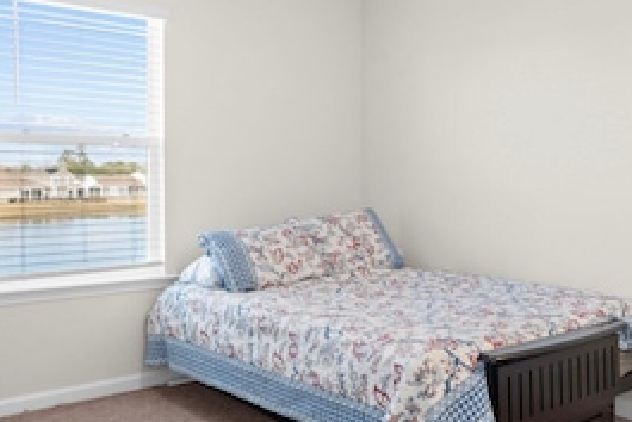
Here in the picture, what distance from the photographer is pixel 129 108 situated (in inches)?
152

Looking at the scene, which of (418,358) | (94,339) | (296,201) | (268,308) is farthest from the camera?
(296,201)

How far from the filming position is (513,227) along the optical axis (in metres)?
3.80

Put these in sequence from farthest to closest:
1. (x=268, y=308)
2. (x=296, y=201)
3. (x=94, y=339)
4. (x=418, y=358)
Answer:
(x=296, y=201), (x=94, y=339), (x=268, y=308), (x=418, y=358)

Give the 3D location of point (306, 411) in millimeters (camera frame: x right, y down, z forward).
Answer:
(-29, 769, 2753)

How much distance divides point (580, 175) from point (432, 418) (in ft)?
5.84

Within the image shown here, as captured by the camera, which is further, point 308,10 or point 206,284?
point 308,10

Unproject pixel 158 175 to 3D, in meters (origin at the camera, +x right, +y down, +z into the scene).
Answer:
(-0.85, -0.20, 3.95)

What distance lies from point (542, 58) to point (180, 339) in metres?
2.35

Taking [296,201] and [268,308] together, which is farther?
[296,201]

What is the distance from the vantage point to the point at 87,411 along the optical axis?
3.54 meters

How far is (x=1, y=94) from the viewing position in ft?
11.4

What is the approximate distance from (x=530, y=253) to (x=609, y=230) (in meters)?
0.48

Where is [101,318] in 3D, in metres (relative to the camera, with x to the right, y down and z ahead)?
(-1.09, 0.55, 3.76)

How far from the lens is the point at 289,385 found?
112 inches

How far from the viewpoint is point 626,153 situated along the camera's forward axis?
3.26 metres

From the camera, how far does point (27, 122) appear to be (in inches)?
140

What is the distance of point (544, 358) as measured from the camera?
2447 mm

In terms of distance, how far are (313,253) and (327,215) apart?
0.48 meters

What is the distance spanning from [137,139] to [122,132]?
3.2 inches

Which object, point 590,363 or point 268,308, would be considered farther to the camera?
point 268,308

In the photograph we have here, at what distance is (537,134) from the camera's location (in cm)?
365

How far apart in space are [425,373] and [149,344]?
203 cm
